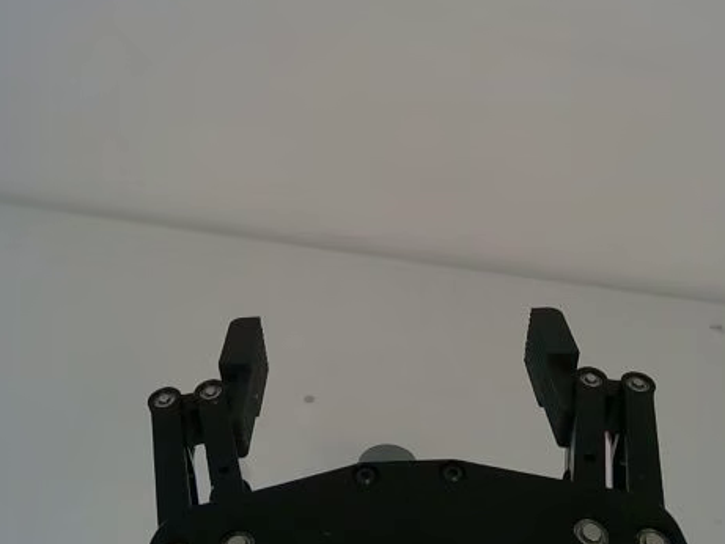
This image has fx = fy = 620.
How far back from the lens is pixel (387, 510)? 11 cm
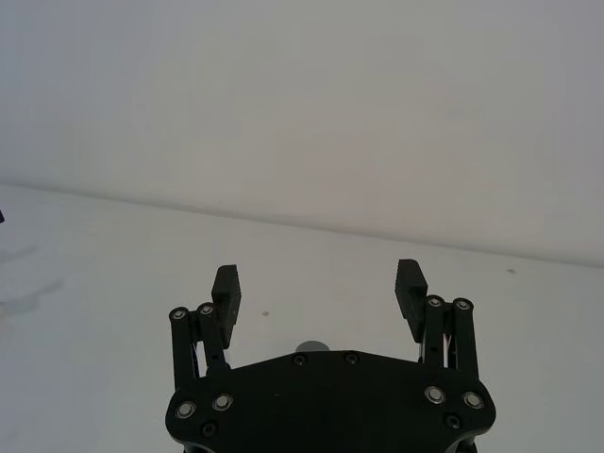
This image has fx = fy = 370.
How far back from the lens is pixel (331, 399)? 10 cm
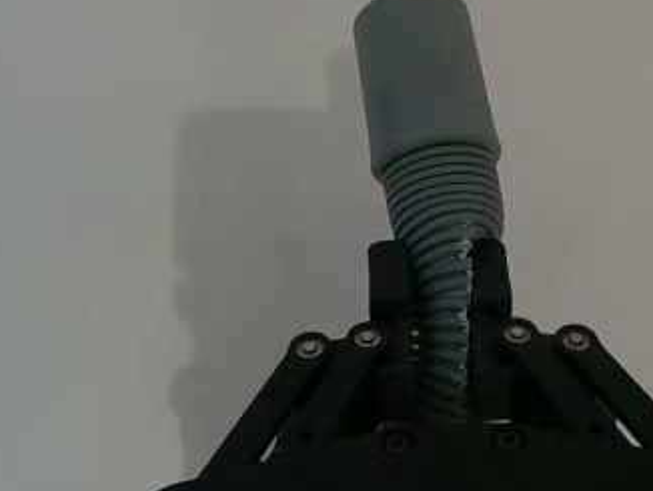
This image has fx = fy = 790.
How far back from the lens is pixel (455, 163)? 17 cm
